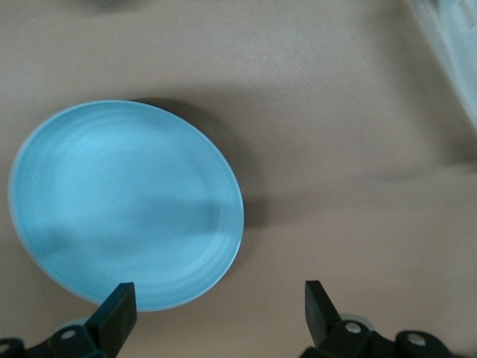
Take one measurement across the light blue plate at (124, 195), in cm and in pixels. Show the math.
Actual span ~ 21.0 cm
Opposite edges: (10, 183), (243, 225)
Span in the image = sqrt((243 - 10)**2 + (225 - 183)**2) = 237 px
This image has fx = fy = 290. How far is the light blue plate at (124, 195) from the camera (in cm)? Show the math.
Depth = focal length * actual span / span in the image = 290 * 21.0 / 237 = 25.7 cm
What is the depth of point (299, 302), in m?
0.311
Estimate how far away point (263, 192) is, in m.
0.269
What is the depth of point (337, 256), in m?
0.292
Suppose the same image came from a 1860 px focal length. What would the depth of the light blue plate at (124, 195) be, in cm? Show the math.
Depth = focal length * actual span / span in the image = 1860 * 21.0 / 237 = 164.8 cm
